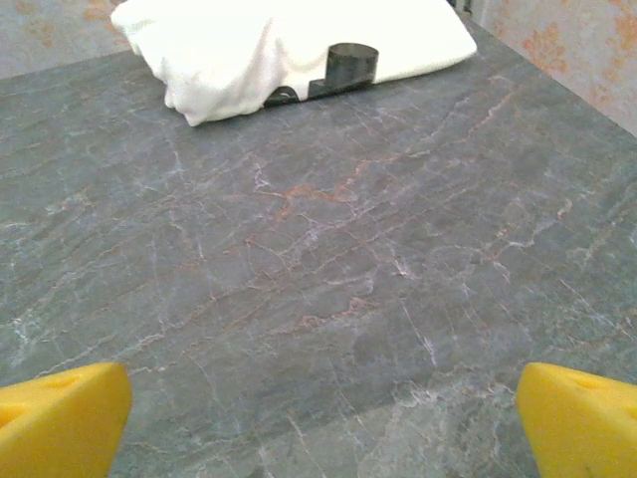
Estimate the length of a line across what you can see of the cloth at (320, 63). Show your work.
True size ≈ 22.6 cm
Opposite edges: (147, 63), (455, 63)
Size in pixels = 455 - 147 = 308 px
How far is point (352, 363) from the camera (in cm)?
16.1
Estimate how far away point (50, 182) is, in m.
0.26
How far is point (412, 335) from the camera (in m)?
0.17
